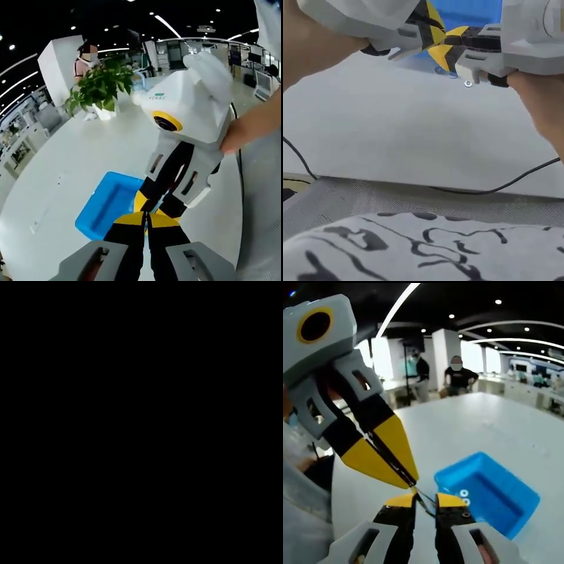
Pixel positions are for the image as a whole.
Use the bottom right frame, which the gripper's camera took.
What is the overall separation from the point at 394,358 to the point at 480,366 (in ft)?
10.598

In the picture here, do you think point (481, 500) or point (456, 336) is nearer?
point (481, 500)

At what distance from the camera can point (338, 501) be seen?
0.197 metres

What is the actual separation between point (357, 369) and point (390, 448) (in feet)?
0.242

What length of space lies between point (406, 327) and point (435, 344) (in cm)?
101.6

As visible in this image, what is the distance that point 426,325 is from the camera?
2.588 m

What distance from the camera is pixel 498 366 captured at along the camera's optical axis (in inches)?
173.81

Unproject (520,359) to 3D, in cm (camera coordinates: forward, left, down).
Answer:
(347.9, -403.9, -280.3)

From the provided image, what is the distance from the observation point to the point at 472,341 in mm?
3676

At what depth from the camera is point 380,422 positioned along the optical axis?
3.33 inches

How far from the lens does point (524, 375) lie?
3.002m

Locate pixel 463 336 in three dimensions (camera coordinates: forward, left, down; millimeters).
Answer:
(3412, -1386, -3102)

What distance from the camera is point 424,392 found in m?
2.259

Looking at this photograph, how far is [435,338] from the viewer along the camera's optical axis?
305.6cm

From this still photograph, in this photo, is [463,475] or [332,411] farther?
[463,475]

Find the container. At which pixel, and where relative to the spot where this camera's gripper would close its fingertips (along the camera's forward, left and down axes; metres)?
(511, 505), offset (0.033, -0.167, 0.088)

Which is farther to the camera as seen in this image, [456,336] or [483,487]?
[456,336]

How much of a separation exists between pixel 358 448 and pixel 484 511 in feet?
0.765
